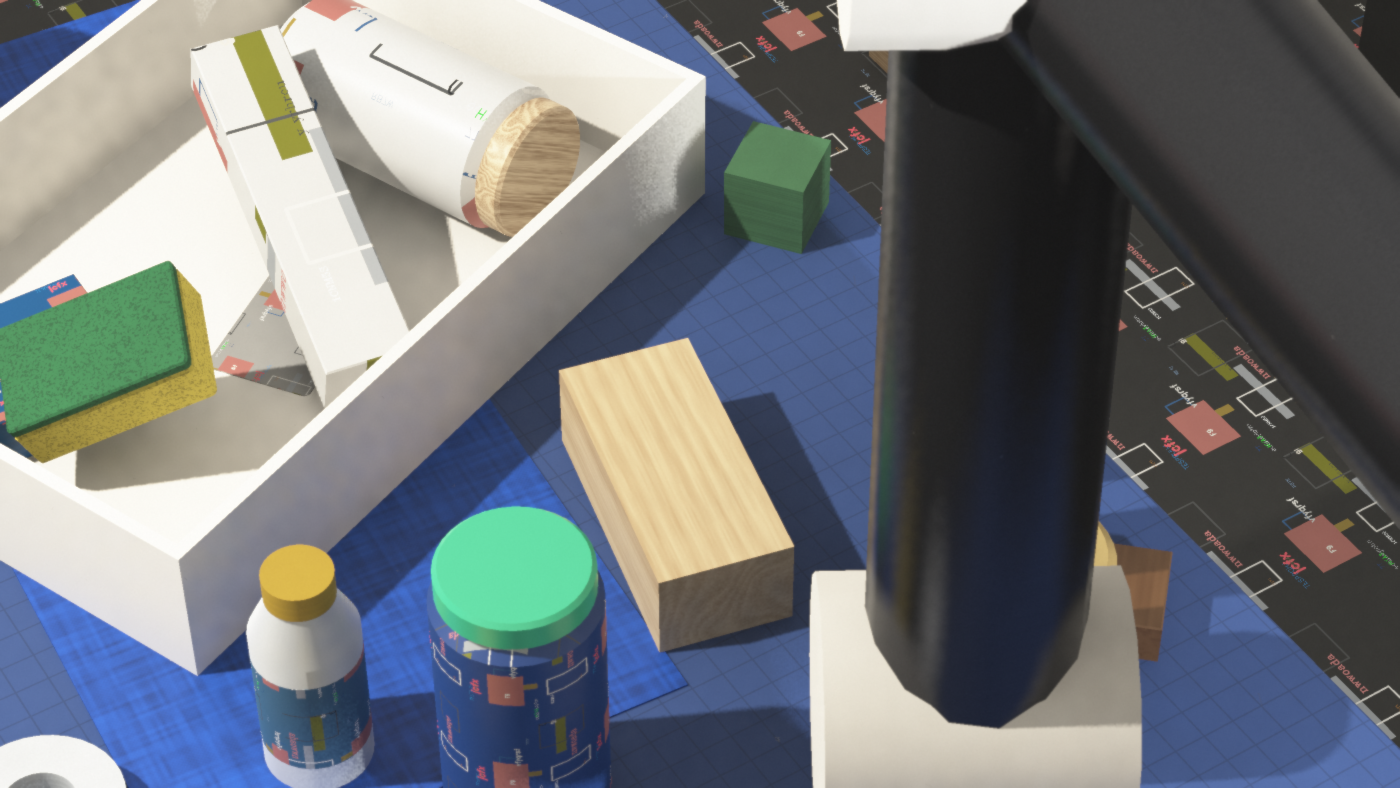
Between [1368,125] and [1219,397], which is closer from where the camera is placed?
[1368,125]

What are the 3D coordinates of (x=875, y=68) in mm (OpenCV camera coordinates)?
(165, -307, 3189)

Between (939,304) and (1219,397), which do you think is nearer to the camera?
(939,304)

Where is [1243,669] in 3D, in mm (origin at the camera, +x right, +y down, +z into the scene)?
(235, 119, 1464)

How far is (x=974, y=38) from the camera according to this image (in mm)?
989

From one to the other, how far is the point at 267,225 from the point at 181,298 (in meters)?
0.079

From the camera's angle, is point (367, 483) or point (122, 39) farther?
point (122, 39)

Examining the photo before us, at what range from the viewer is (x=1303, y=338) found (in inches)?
37.60

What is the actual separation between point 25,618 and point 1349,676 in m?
1.438

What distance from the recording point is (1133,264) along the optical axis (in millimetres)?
3000

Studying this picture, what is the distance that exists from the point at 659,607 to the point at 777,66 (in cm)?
179.1

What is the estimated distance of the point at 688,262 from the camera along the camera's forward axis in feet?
5.394

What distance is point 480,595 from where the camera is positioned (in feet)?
4.269

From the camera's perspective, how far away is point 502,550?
131.7 centimetres

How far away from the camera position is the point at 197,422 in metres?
1.563

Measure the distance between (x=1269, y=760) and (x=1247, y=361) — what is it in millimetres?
1515

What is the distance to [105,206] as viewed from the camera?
5.468 ft

